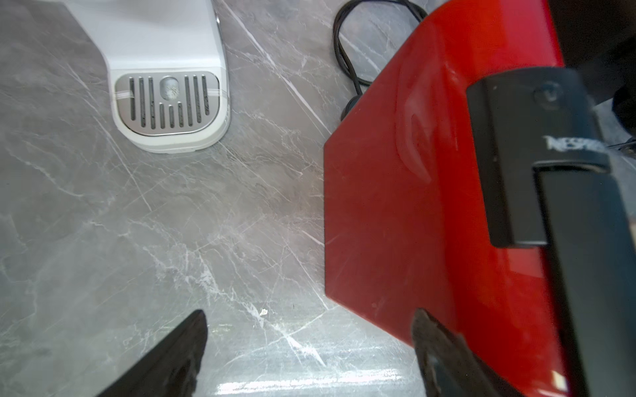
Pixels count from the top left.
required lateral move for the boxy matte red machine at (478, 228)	right
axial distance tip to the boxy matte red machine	1.6 centimetres
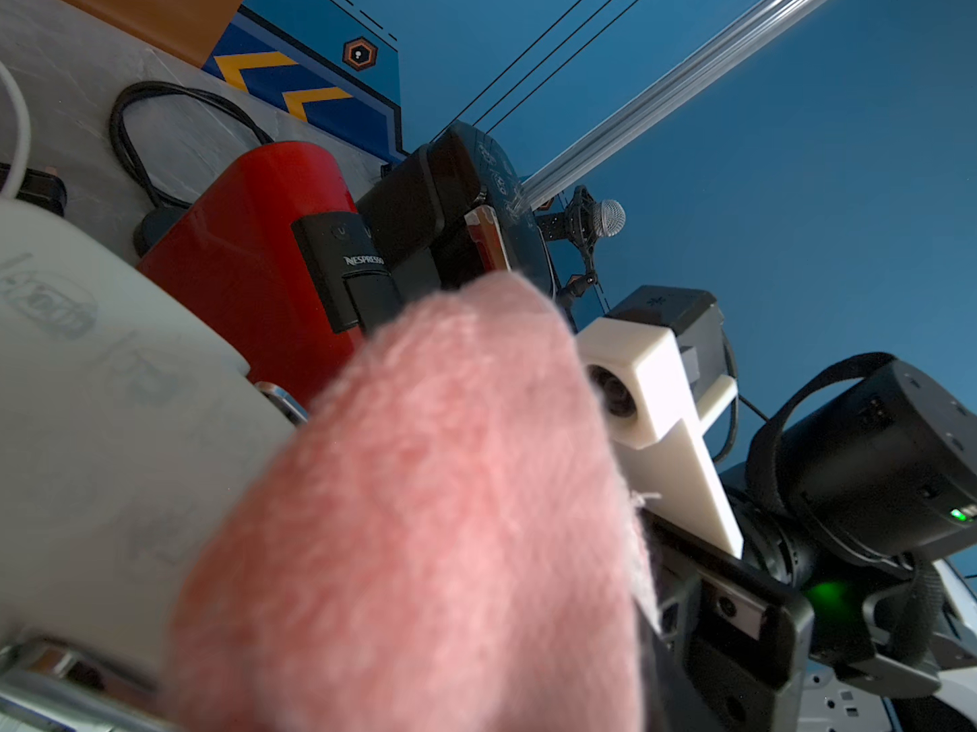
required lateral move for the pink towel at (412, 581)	left
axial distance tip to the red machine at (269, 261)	21.9 centimetres
